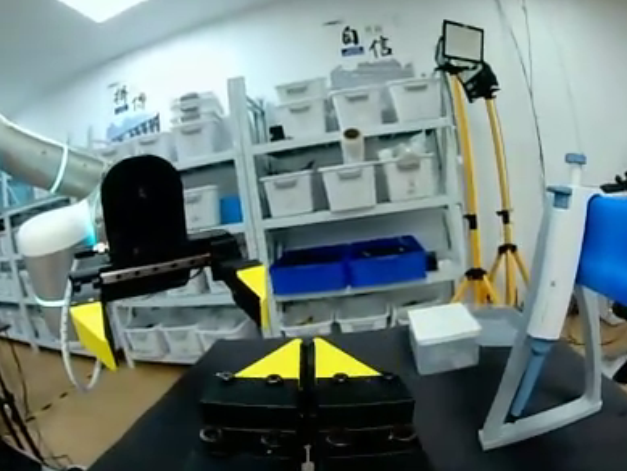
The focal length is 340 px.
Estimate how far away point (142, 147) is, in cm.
201.4
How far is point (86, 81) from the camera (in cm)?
257.7
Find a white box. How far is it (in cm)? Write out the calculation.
Pixel: (347, 181)
Edge pixels: (326, 189), (374, 184)
Apparent size = √((374 - 326)² + (189 - 184)²) = 48 px
Physical size ≈ 24.8 cm
Distance = focal length × physical size / apparent size = 340 × 24.8 / 48 = 175.7 cm
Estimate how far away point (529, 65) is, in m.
2.03
